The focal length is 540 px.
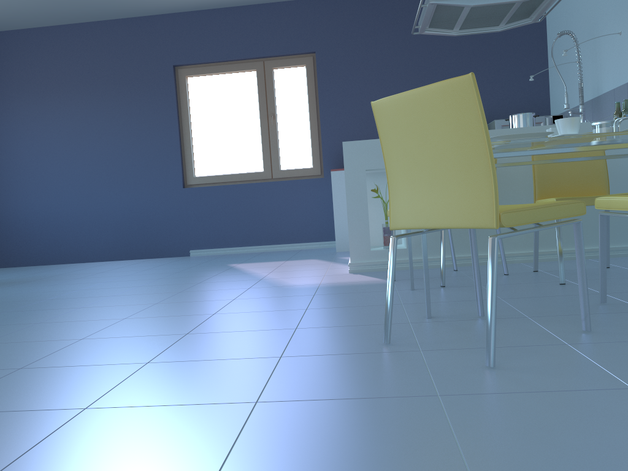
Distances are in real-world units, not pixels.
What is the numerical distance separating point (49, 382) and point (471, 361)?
1.10 meters

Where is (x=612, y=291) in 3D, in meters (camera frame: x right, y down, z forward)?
(1.19, 0.22, 2.16)

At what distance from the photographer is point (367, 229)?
3.31m

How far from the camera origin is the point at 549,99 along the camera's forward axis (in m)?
5.28

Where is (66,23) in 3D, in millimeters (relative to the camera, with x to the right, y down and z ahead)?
(-2569, -2200, 5646)

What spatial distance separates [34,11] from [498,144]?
16.9 ft

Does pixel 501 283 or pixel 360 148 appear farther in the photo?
pixel 360 148

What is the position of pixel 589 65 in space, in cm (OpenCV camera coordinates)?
(220, -136, 434)

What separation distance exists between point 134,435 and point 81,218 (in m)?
5.21

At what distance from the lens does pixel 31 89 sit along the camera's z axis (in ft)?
18.8

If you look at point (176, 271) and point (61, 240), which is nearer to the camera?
point (176, 271)

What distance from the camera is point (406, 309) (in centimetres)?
208

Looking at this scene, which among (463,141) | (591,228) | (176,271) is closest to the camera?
(463,141)

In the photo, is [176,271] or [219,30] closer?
[176,271]

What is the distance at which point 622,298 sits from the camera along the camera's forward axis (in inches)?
79.1

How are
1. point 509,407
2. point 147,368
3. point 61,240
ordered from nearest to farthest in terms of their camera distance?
point 509,407 < point 147,368 < point 61,240

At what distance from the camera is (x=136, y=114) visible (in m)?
5.65

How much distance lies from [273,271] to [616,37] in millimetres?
2945

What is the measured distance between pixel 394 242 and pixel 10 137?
555 cm

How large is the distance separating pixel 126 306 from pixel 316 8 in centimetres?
393

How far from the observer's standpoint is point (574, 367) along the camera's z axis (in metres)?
1.26

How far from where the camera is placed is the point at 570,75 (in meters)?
4.75

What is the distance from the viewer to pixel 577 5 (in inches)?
177
